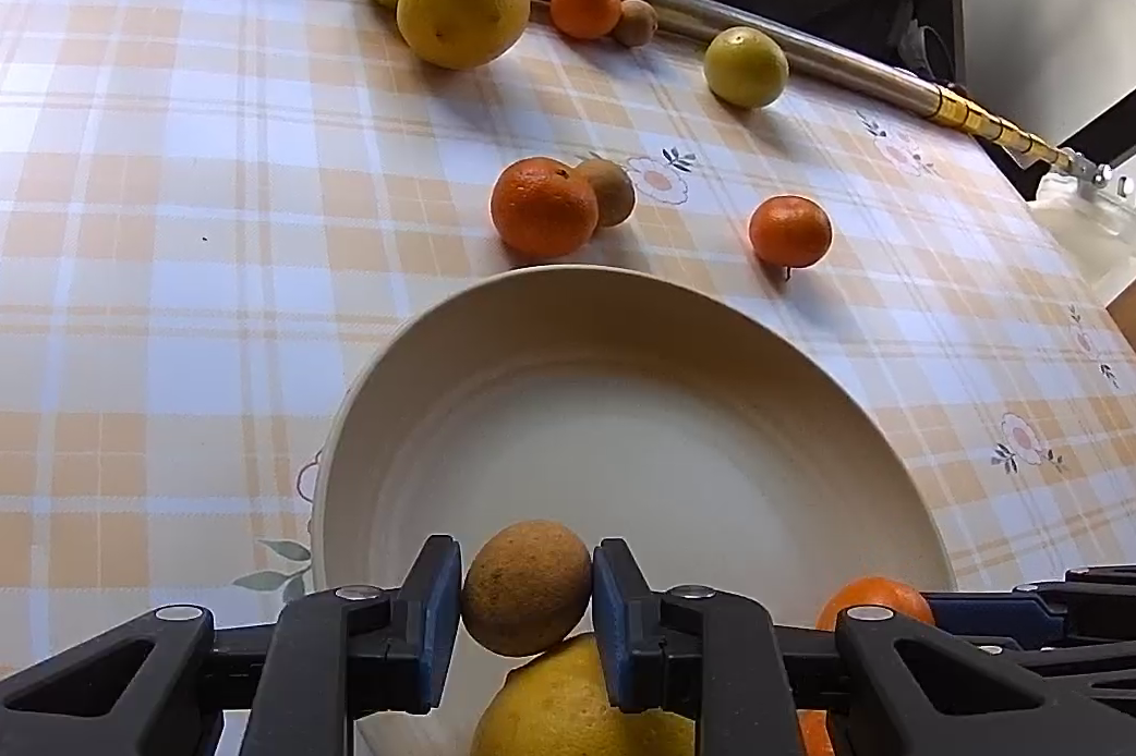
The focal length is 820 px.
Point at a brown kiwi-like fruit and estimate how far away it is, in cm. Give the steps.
Position in the image: (527, 583)
Edge pixels: (525, 521), (525, 655)
Span in the image = 655 - 521 = 134 px
Actual span ≈ 2.5 cm
Distance = focal length · actual span / span in the image = 820 · 2.5 / 134 = 15.3 cm
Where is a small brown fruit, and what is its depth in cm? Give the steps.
Position in the image: (612, 185)
Edge pixels: (594, 158), (621, 222)
Span in the image = √((621 - 594)² + (222 - 158)²) = 69 px
Actual span ≈ 2.6 cm
Distance = focal length · actual span / span in the image = 820 · 2.6 / 69 = 30.9 cm
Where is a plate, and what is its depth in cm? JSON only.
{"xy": [605, 401], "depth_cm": 25.6}
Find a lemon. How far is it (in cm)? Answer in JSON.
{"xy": [467, 3], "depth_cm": 31.4}
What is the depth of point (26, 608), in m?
0.157
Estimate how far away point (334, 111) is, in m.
0.304
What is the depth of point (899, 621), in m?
0.092
